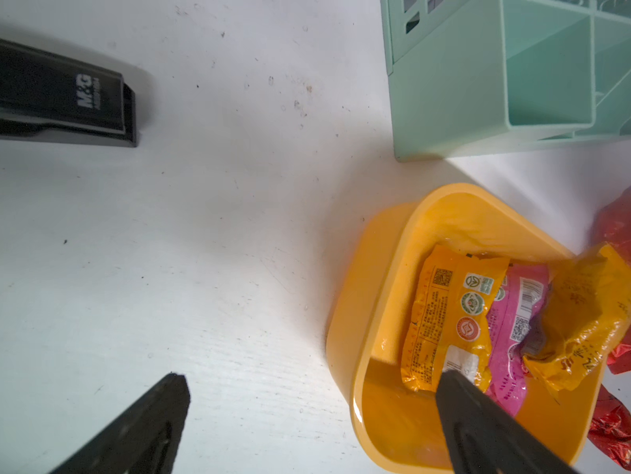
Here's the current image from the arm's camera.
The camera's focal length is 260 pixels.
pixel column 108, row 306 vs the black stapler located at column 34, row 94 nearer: the black stapler located at column 34, row 94
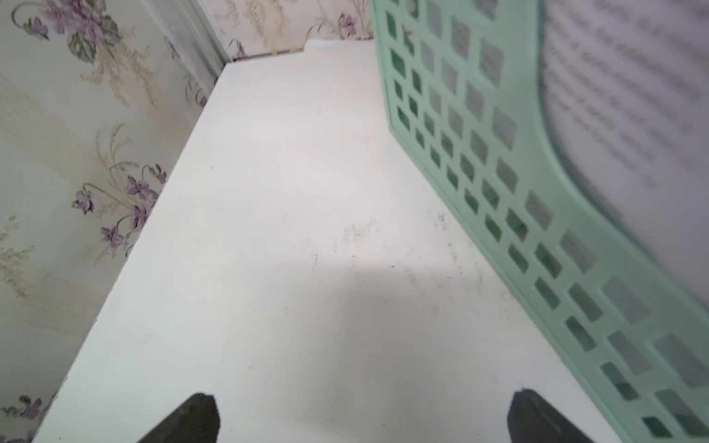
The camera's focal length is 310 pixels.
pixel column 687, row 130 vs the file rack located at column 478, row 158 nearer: pixel column 687, row 130
